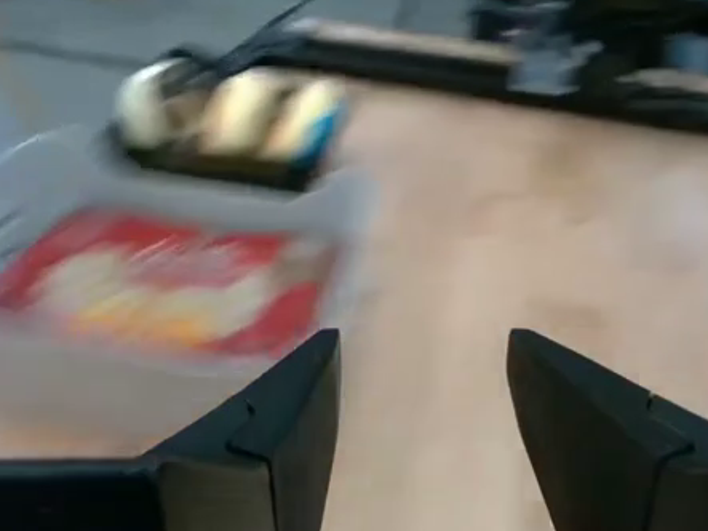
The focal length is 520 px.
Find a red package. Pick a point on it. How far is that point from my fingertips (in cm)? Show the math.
Where the fingertips would meet: at (423, 346), depth ≈ 11.0 cm
Red package: at (152, 282), depth ≈ 26.1 cm
Ahead = object depth − fingertip depth = 26.1 − 11.0 = 15.1 cm
Right of the fingertips ≈ -12.3 cm
Down from the fingertips ≈ -0.6 cm
Total distance = √(ahead² + right² + down²) = √(15.1² + (-12.3)² + (-0.6)²) = 19.5 cm
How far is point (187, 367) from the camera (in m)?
0.176
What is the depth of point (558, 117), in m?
0.534
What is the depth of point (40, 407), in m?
0.230
